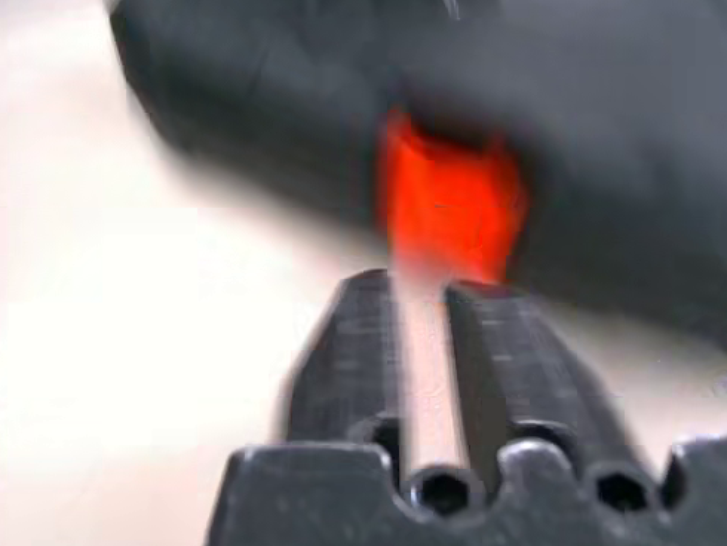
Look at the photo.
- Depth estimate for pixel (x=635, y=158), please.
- 14.6 cm
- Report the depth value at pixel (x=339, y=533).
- 5.1 cm
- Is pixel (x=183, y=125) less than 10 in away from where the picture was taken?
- Yep
